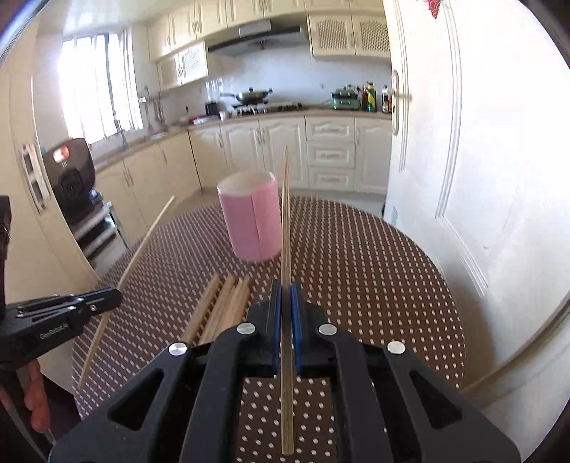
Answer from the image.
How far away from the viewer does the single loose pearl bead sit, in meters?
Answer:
I don't see the single loose pearl bead anywhere in the frame.
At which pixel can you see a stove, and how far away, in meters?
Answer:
<252, 110>, 1.80 m
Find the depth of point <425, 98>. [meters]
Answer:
Judging by eye, point <425, 98> is 0.40 m from the camera.
